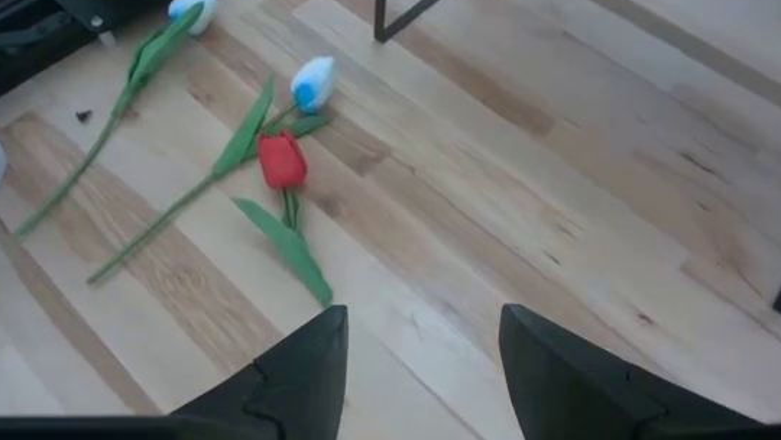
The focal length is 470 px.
(1) is the white tulip at pixel x=313, y=78 thinner than 2.8 inches across
[A] Yes [B] No
Solution: [A] Yes
(2) What's the range from the camera to the white tulip at pixel x=313, y=78?
[A] 15 inches [B] 27 inches
Solution: [A] 15 inches
